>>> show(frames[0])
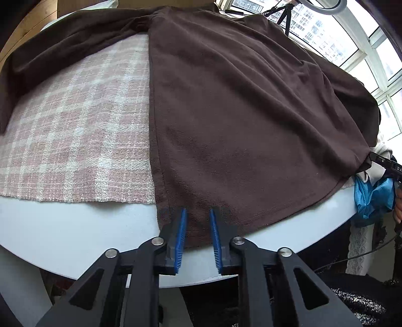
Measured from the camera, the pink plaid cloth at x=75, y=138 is 12 centimeters away.
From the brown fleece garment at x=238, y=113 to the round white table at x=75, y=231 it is 21 centimeters.
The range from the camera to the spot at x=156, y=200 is 12 centimeters.
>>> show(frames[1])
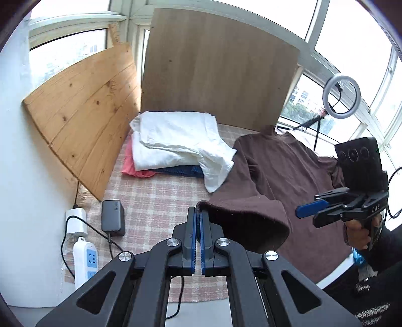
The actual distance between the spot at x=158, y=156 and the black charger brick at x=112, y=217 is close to 17 centimeters.
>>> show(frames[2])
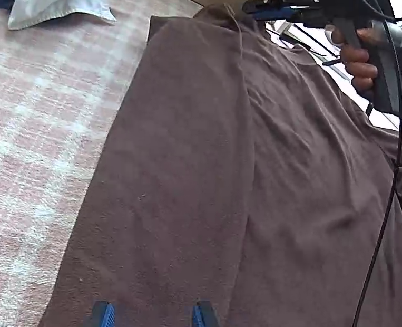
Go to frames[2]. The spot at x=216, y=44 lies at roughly 35 centimeters from the camera.
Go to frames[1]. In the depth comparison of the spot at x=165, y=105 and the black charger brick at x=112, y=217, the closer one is the black charger brick at x=112, y=217.
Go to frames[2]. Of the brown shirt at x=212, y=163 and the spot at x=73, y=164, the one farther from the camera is the brown shirt at x=212, y=163.
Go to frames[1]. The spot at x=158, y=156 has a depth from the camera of 34 centimeters.
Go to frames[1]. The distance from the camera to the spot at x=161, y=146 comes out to 35 centimeters.
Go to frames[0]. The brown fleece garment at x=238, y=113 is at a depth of 16 centimeters.
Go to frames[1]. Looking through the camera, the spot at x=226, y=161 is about 36 centimeters away.
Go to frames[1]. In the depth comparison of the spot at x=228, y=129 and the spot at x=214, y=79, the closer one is the spot at x=214, y=79.
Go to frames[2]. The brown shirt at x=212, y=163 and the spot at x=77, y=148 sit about 10 centimeters from each other.
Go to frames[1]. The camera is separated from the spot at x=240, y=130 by 57 centimeters.
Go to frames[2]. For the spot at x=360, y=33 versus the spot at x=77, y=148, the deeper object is the spot at x=360, y=33.
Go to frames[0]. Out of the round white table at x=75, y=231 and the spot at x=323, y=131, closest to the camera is the round white table at x=75, y=231.
